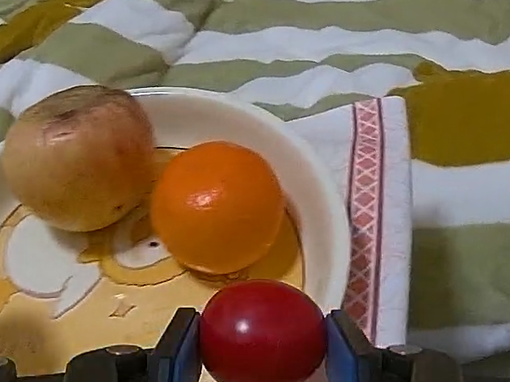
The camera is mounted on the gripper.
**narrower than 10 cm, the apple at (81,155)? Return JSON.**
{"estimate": true}

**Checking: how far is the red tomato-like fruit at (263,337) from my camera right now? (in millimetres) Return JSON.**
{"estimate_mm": 130}

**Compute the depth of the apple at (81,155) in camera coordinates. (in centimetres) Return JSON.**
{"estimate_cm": 24.7}

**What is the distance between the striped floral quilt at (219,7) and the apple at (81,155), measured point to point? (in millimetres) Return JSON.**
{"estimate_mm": 557}

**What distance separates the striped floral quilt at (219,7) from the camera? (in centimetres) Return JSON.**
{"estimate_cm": 76.1}

